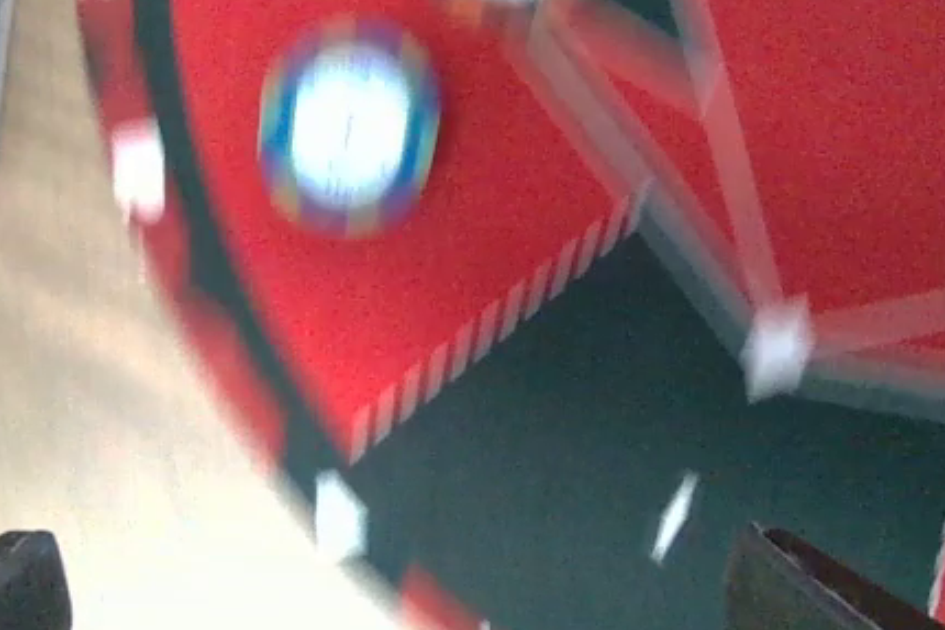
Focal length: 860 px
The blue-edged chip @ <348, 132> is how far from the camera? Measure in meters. ~0.194m
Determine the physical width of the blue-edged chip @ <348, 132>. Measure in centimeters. ~4.0cm
